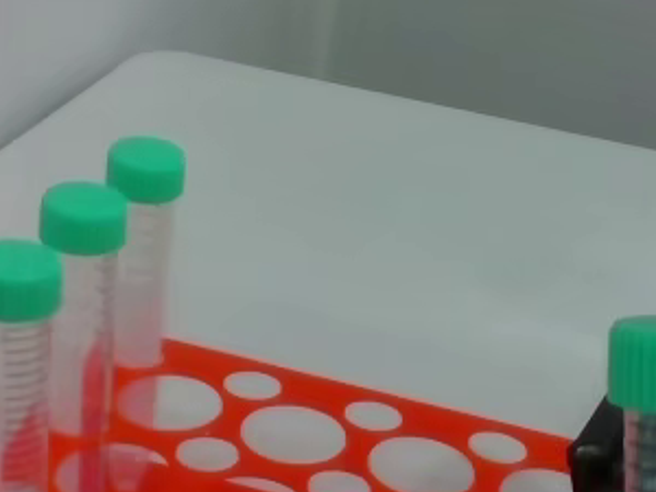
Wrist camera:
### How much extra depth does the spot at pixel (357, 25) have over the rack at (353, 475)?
68.8 cm

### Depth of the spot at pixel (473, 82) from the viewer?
106.8 cm

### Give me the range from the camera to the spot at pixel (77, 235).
33.6 cm

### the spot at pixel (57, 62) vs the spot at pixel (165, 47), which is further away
the spot at pixel (165, 47)

